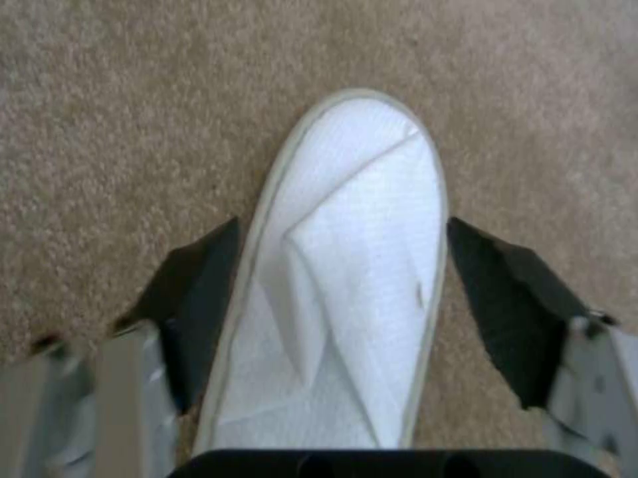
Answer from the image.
> Could you tell me how far apart the point at (x=573, y=36) and the slipper near (x=346, y=286) really are? No need to be exact.
434 mm
> Could you tell me how far apart the point at (x=337, y=56) and the point at (x=438, y=40) really are? No need to be exact.
117 mm
> Could you tell me how far apart the point at (x=246, y=83) and the point at (x=235, y=94) really are? No need to be exact.
11 mm
> Could you tell me how far apart the point at (x=312, y=392) and the point at (x=161, y=66) really are? No need to be exact.
166 mm
